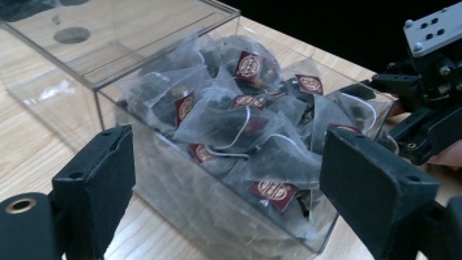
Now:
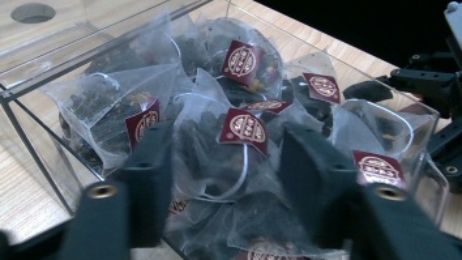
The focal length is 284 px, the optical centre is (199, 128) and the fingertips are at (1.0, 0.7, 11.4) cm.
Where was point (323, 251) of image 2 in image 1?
[308, 182]
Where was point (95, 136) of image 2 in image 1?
[155, 112]
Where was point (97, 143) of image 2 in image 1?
[156, 116]
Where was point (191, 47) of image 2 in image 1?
[210, 57]
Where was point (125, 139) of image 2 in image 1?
[173, 115]
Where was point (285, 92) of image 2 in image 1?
[281, 88]
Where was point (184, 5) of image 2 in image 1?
[205, 27]
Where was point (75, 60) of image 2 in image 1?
[133, 66]
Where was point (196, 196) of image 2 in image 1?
[221, 153]
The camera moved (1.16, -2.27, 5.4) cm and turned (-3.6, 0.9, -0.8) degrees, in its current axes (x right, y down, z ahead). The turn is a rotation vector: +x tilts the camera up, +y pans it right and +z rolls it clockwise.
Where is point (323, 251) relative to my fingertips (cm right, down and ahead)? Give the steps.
Match in image 1: (308, 182)
Lens distortion: small
With the camera's turn undone = (308, 182) rotated by (3.6, -0.9, 0.8) degrees = (301, 165)
Parallax in y = 165 - 251 = -86 px
Pixels from centre = 165 - 128 = 37 px
Depth = (focal length * move down - pixels from centre * move ahead) / parallax = (284 * (-2.27) - 37 * 5.4) / (-86) = (-644.68 - 199.8) / (-86) = -844.48 / (-86) = 9.8 cm
Right of the camera = (x - centre x) * depth / focal length = (323 - 199) * 9.8 / 284 = 4.3 cm
Down from the camera = (y - centre y) * depth / focal length = (251 - 128) * 9.8 / 284 = 4.2 cm
From the fingertips = (right, down, depth) - fingertips = (4.3, 4.2, 9.8) - (1.0, 0.7, 11.4) = (3.3, 3.5, -1.6) cm
Is that point where the fingertips would close? no
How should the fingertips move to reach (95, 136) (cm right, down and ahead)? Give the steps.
Match in image 1: (155, 112)
Lens distortion: small
With the camera's turn undone = (155, 112) rotated by (3.6, -0.9, 0.8) degrees = (151, 93)
Parallax in x = 151 - 95 = 56 px
Pixels from centre = 151 - 199 = -48 px
Depth = (focal length * move right - pixels from centre * move ahead) / parallax = (284 * 1.16 - (-48) * 5.4) / 56 = (329.44 - (-259.2)) / 56 = 588.64 / 56 = 10.5 cm
Right of the camera = (x - centre x) * depth / focal length = (95 - 199) * 10.5 / 284 = -3.8 cm
Down from the camera = (y - centre y) * depth / focal length = (136 - 128) * 10.5 / 284 = 0.3 cm
From the fingertips = (right, down, depth) - fingertips = (-3.8, 0.3, 10.5) - (1.0, 0.7, 11.4) = (-4.8, -0.4, -0.9) cm
Is that point where the fingertips would close? maybe
